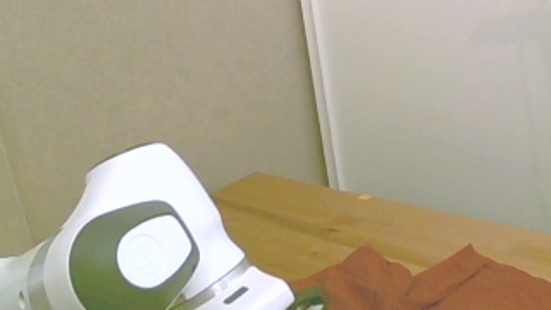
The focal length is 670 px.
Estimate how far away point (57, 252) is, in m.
0.466
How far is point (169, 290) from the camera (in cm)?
48.3
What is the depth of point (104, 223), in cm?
47.5
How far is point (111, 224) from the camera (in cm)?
47.4
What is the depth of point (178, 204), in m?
0.547
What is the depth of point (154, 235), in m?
0.493
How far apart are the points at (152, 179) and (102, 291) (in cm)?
11.1
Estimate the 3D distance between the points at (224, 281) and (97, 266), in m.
0.122
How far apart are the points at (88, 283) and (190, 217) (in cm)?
11.1
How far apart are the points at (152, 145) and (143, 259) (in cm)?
11.5
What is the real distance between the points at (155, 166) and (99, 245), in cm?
10.1
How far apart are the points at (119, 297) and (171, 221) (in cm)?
7.1
